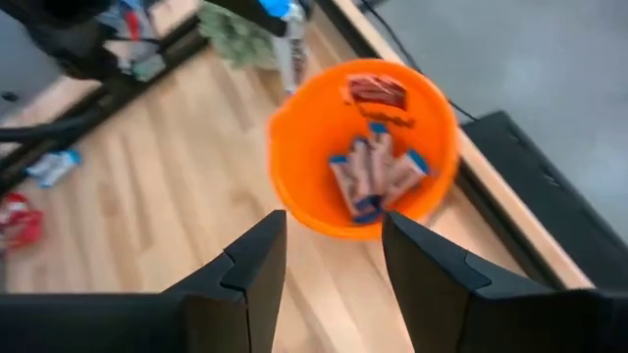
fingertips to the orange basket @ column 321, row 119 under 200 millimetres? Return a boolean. false
